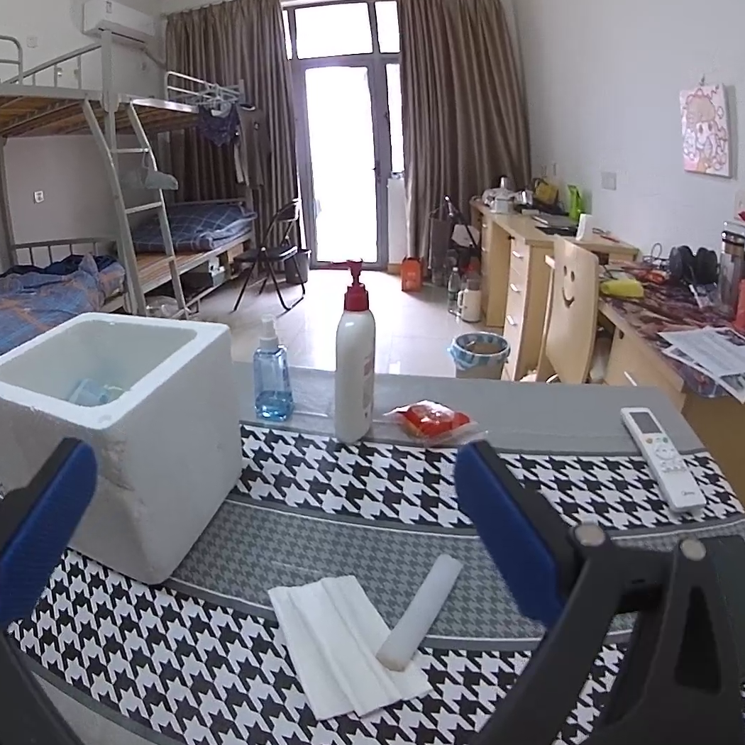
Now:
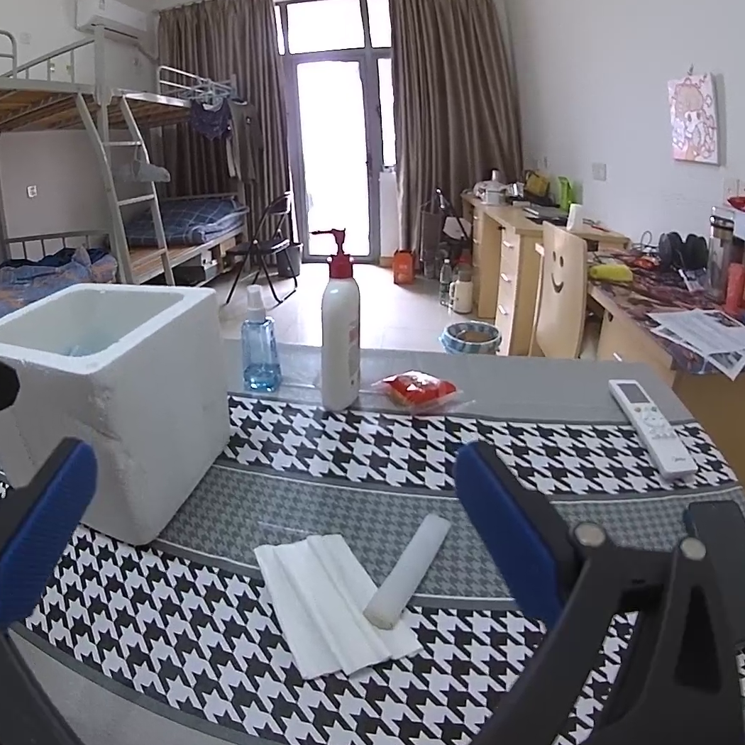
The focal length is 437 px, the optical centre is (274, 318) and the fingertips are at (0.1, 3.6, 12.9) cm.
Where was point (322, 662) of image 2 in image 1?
[335, 703]
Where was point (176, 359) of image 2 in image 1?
[189, 401]
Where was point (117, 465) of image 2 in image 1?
[131, 514]
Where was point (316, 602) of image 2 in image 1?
[329, 644]
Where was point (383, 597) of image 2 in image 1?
[395, 640]
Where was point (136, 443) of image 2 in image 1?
[149, 492]
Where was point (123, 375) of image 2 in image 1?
[136, 427]
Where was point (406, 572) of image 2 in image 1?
[419, 615]
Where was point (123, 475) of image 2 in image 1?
[137, 522]
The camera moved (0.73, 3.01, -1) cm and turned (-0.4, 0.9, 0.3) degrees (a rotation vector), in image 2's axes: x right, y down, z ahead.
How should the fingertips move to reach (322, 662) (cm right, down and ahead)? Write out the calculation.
Same point in image 1: (335, 703)
Lens distortion: too large to triangulate
Depth by eye ~ 19.9 cm
Right of the camera ~ 2.9 cm
Down from the camera ~ 20.5 cm
Offset = (right, down, depth) - fingertips = (2.9, 20.5, 19.9) - (0.1, 3.6, 12.9) = (2.8, 16.9, 7.0) cm
Between the fingers? no
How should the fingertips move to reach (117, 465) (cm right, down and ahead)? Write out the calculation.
Same point in image 1: (131, 514)
Lens distortion: too large to triangulate
Depth by eye ~ 27.0 cm
Right of the camera ~ -10.6 cm
Down from the camera ~ 10.0 cm
Offset = (right, down, depth) - fingertips = (-10.6, 10.0, 27.0) - (0.1, 3.6, 12.9) = (-10.7, 6.4, 14.1) cm
Between the fingers? no
